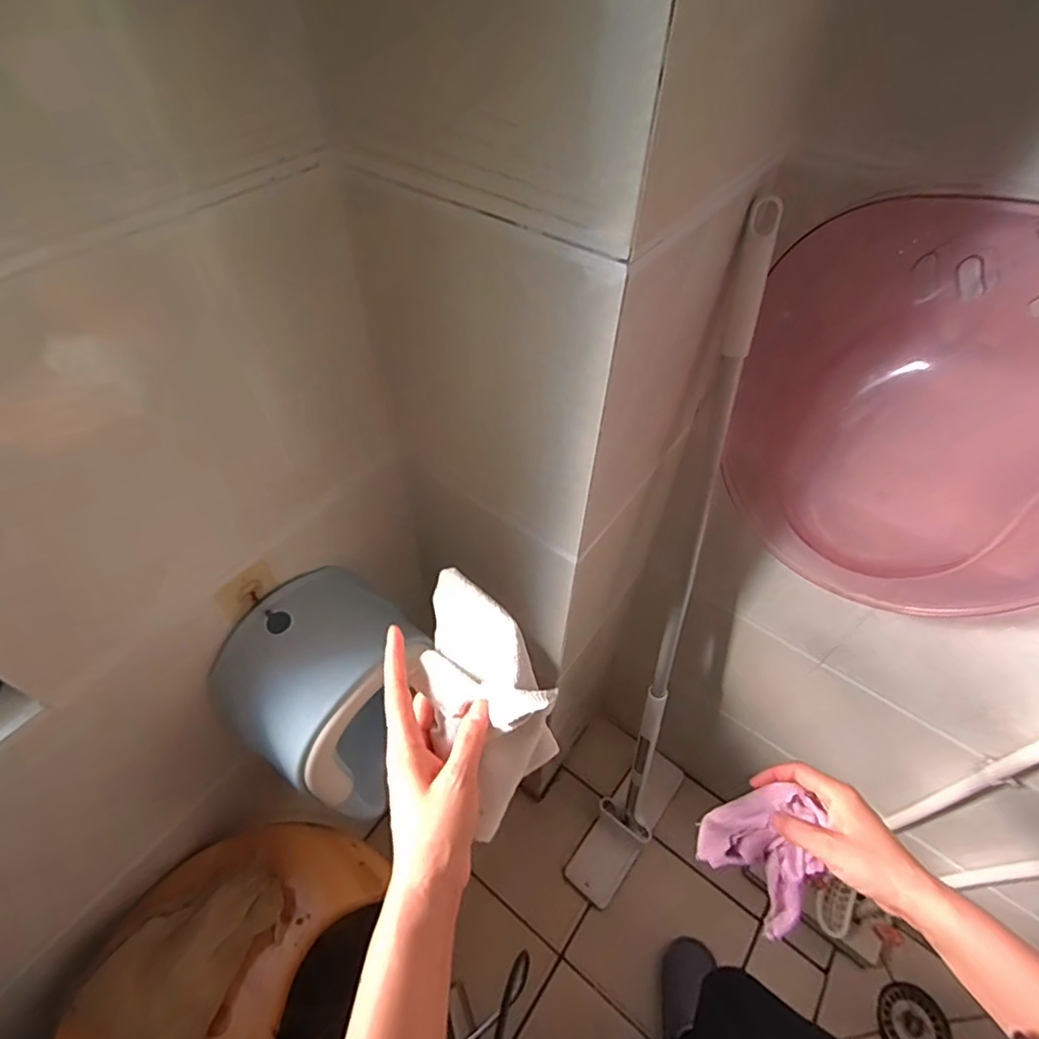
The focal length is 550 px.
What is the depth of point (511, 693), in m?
0.360
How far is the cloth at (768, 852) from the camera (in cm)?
49.1
